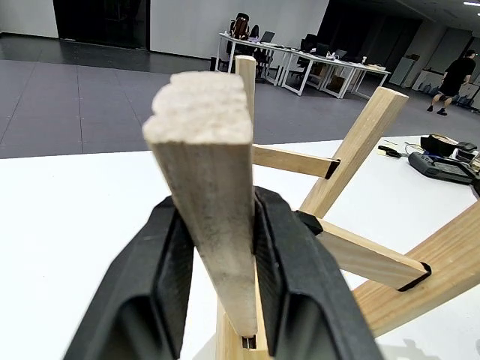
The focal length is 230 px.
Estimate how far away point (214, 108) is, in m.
0.063
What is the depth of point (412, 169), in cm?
68.2
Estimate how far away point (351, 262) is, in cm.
16.0
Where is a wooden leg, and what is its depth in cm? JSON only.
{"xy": [385, 104], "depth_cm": 15.4}
